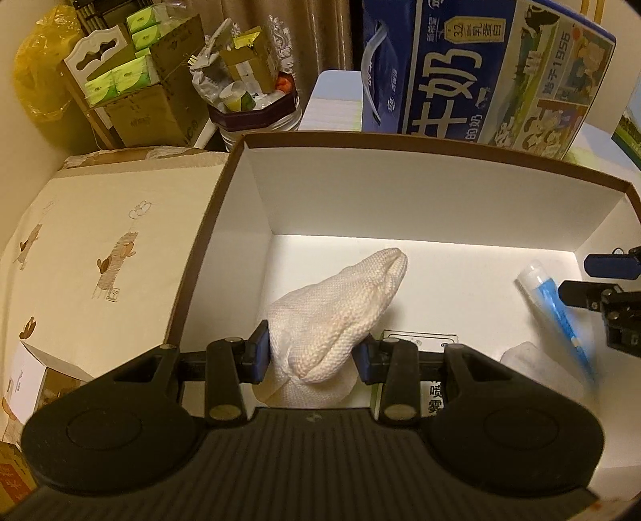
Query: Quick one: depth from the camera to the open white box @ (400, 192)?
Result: 213 millimetres.
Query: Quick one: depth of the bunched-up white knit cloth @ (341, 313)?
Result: 115 millimetres.
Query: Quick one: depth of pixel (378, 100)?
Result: 243 millimetres.
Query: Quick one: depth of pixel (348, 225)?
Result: 257 millimetres.
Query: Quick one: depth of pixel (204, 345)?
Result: 148 millimetres.
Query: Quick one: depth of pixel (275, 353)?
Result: 121 millimetres.
